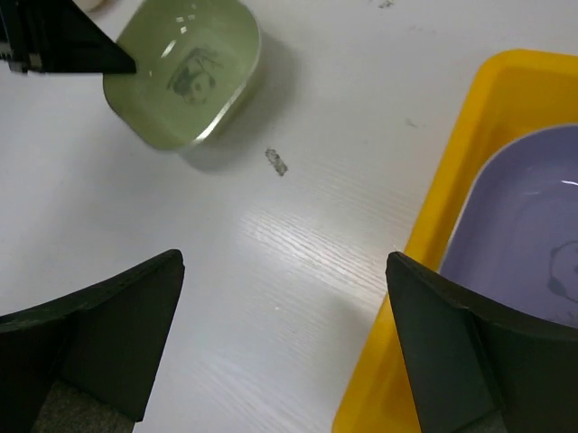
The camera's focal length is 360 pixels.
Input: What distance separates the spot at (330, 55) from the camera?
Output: 314 mm
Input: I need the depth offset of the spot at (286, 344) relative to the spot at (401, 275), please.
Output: 140 mm
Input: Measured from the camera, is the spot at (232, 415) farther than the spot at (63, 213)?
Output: nope
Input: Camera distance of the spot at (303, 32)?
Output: 332 mm
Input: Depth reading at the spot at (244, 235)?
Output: 304 mm
